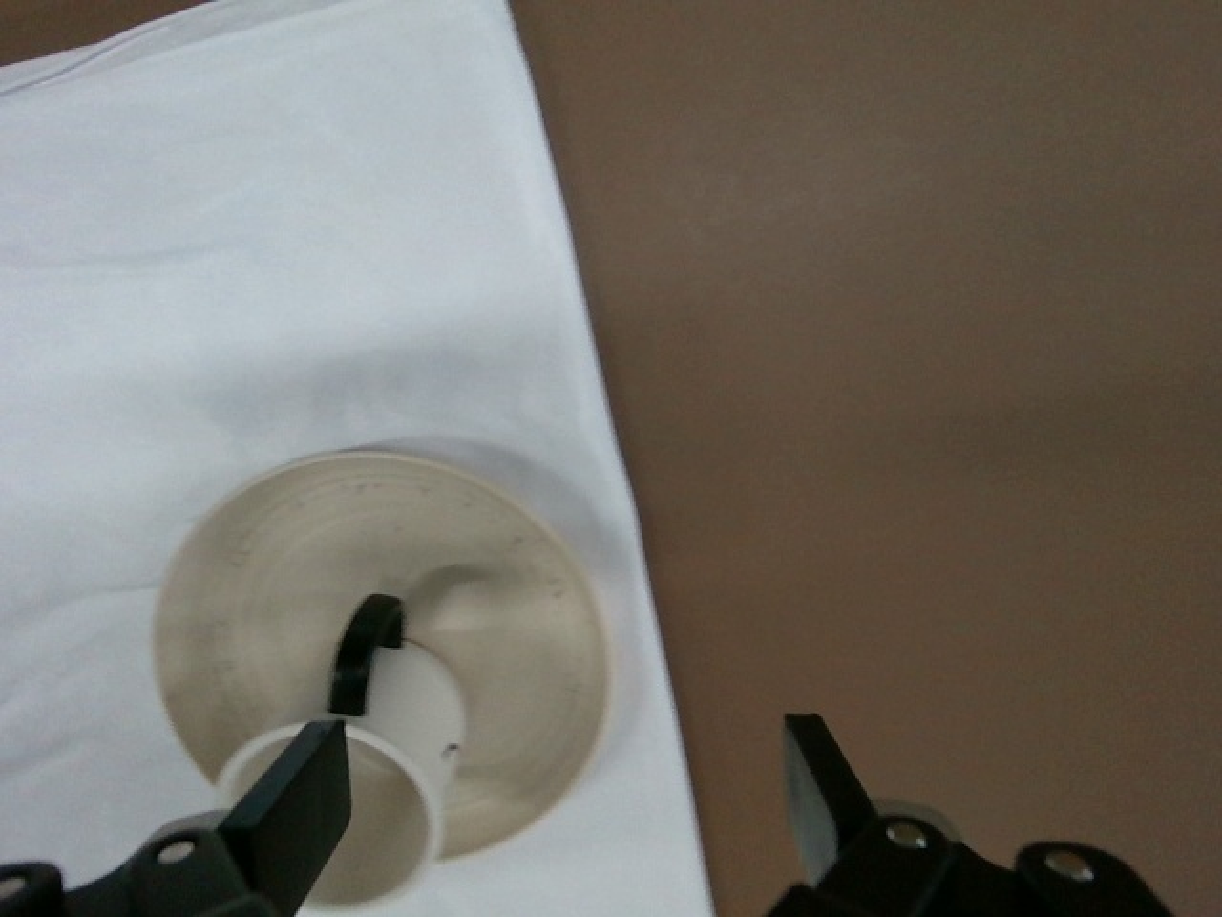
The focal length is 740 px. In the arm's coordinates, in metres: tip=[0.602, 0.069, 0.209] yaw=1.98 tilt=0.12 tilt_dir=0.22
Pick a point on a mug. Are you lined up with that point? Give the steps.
Mug: pixel (365, 805)
Spot straight below the gripper: (599, 482)
Gap right in the image ≈ -0.127 m
Gap up in the image ≈ -0.172 m
Image right, in the arm's axes = (cos(yaw), sin(yaw)) = (cos(1.98), sin(1.98)) = (-0.398, 0.917)
Image up, in the arm's axes = (-sin(yaw), cos(yaw)) = (-0.917, -0.398)
Move = gap right · image right + gap up · image up = -0.127 · (-0.398, 0.917) + (-0.172) · (-0.917, -0.398) = (0.208, -0.048) m
Target = tip + move = (0.602, 0.069) + (0.208, -0.048) = (0.810, 0.021) m
Length of the move = √(0.208² + (-0.048)²) = 0.213 m
Lined up (within 0.02 m)? 0.213 ≥ 0.02, so no
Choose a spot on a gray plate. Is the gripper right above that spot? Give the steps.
Gray plate: pixel (518, 575)
Spot straight below the gripper: (599, 482)
Gap right in the image ≈ -0.042 m
Gap up in the image ≈ -0.048 m
Image right, in the arm's axes = (cos(yaw), sin(yaw)) = (cos(1.98), sin(1.98)) = (-0.398, 0.917)
Image up, in the arm's axes = (-sin(yaw), cos(yaw)) = (-0.917, -0.398)
Move = gap right · image right + gap up · image up = -0.042 · (-0.398, 0.917) + (-0.048) · (-0.917, -0.398) = (0.061, -0.019) m
Target = tip + move = (0.602, 0.069) + (0.061, -0.019) = (0.663, 0.050) m
Length of the move = √(0.061² + (-0.019)²) = 0.064 m
Lined up (within 0.02 m)? 0.064 ≥ 0.02, so no
